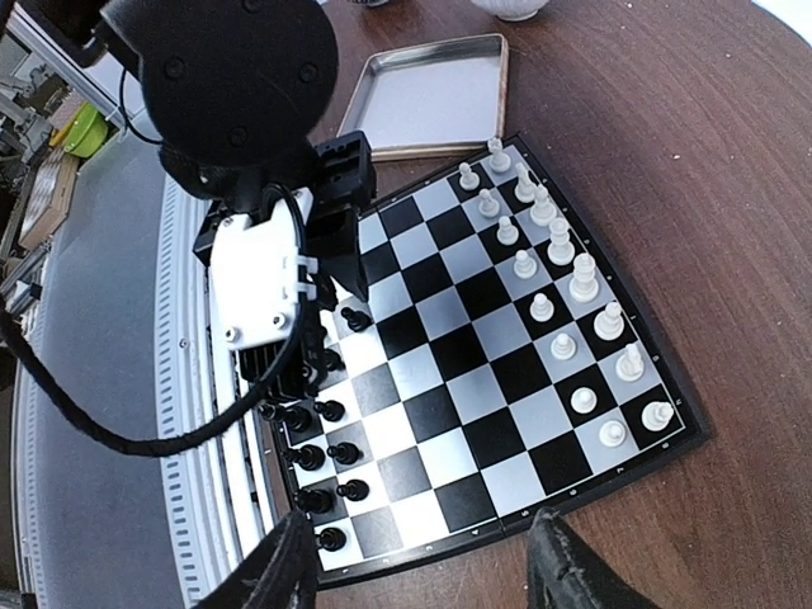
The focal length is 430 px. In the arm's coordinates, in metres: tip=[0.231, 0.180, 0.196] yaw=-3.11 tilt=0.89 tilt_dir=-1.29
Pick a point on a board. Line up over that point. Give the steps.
Board: at (461, 419)
Going straight down, the gripper lands at: (501, 504)
Gap right in the picture ≈ -0.023 m
Gap up in the picture ≈ 0.057 m
Picture right, in the arm's axes = (cos(yaw), sin(yaw)) = (cos(-3.11), sin(-3.11)) = (-1.000, -0.032)
Picture up, in the arm's axes = (-sin(yaw), cos(yaw)) = (0.032, -1.000)
Move = gap right · picture right + gap up · picture up = -0.023 · (-1.000, -0.032) + 0.057 · (0.032, -1.000) = (0.025, -0.056) m
Target = tip + move = (0.231, 0.180) + (0.025, -0.056) = (0.256, 0.124) m
Distance to move = √(0.025² + (-0.056)²) = 0.061 m
Lined up before the move (within 0.02 m)? 0.061 ≥ 0.02, so no
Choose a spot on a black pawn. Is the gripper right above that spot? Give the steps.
Black pawn: at (357, 489)
Going straight down, the gripper lands at: (501, 504)
Gap right in the picture ≈ -0.094 m
Gap up in the picture ≈ 0.012 m
Picture right, in the arm's axes = (cos(yaw), sin(yaw)) = (cos(-3.11), sin(-3.11)) = (-1.000, -0.032)
Picture up, in the arm's axes = (-sin(yaw), cos(yaw)) = (0.032, -1.000)
Move = gap right · picture right + gap up · picture up = -0.094 · (-1.000, -0.032) + 0.012 · (0.032, -1.000) = (0.094, -0.009) m
Target = tip + move = (0.231, 0.180) + (0.094, -0.009) = (0.325, 0.171) m
Distance to move = √(0.094² + (-0.009)²) = 0.094 m
Lined up (within 0.02 m)? 0.094 ≥ 0.02, so no
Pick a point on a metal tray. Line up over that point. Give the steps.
Metal tray: at (426, 100)
Going straight down, the gripper lands at: (501, 504)
Gap right in the picture ≈ -0.038 m
Gap up in the picture ≈ 0.377 m
Picture right, in the arm's axes = (cos(yaw), sin(yaw)) = (cos(-3.11), sin(-3.11)) = (-1.000, -0.032)
Picture up, in the arm's axes = (-sin(yaw), cos(yaw)) = (0.032, -1.000)
Move = gap right · picture right + gap up · picture up = -0.038 · (-1.000, -0.032) + 0.377 · (0.032, -1.000) = (0.050, -0.376) m
Target = tip + move = (0.231, 0.180) + (0.050, -0.376) = (0.281, -0.196) m
Distance to move = √(0.050² + (-0.376)²) = 0.379 m
Lined up before the move (within 0.02 m)? 0.379 ≥ 0.02, so no
